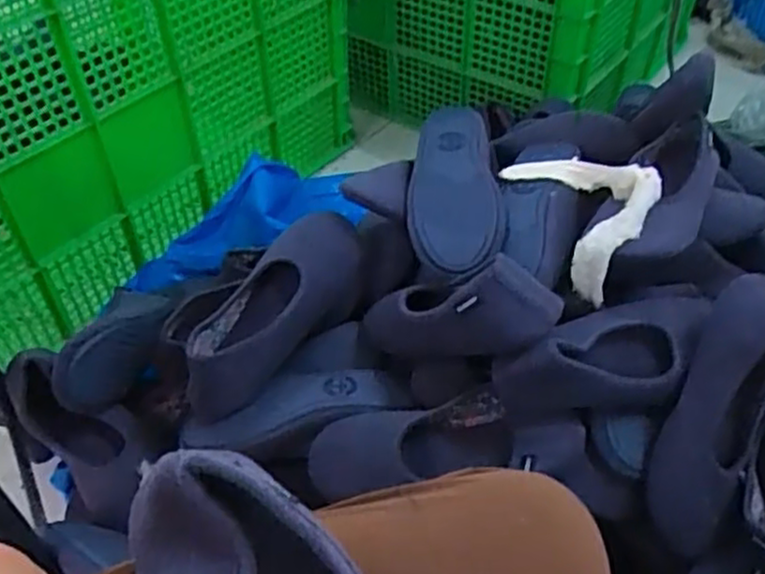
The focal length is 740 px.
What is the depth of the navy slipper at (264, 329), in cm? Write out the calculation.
Edge pixels: (187, 396), (362, 243)
True size across the line of sight ~ 24.7 cm
Size in the image = sqrt((362 - 187)**2 + (396 - 243)**2) = 232 px
Distance from the camera = focal length * true size / size in the image = 740 * 24.7 / 232 = 78.8 cm
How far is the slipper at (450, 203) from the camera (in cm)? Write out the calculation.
Edge pixels: (433, 111), (469, 275)
True size across the line of sight ~ 18.6 cm
Size in the image = sqrt((469 - 433)**2 + (275 - 111)**2) = 168 px
Distance from the camera = focal length * true size / size in the image = 740 * 18.6 / 168 = 81.9 cm
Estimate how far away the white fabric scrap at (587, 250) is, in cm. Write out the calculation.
Edge pixels: (499, 176), (661, 176)
True size across the line of sight ~ 16.9 cm
Size in the image = 661 - 499 = 162 px
Distance from the camera = focal length * true size / size in the image = 740 * 16.9 / 162 = 77.2 cm
